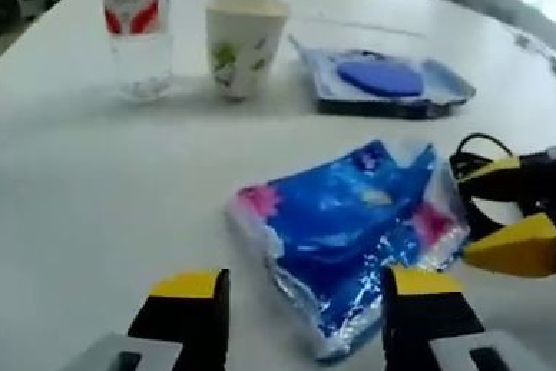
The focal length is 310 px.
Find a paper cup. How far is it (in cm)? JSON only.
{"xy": [244, 20], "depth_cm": 21.0}
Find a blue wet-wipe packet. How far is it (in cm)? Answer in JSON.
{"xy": [381, 206], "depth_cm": 17.5}
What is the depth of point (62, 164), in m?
0.17
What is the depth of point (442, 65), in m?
0.37
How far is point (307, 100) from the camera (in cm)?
28.5
